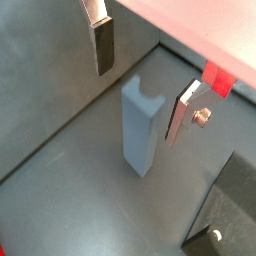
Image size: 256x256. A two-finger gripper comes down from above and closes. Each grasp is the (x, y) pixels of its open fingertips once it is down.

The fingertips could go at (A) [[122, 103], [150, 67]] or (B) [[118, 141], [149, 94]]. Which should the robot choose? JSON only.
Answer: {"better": "B", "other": "finger_hits_object"}

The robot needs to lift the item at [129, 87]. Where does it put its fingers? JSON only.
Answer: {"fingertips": [[121, 144], [153, 96]]}

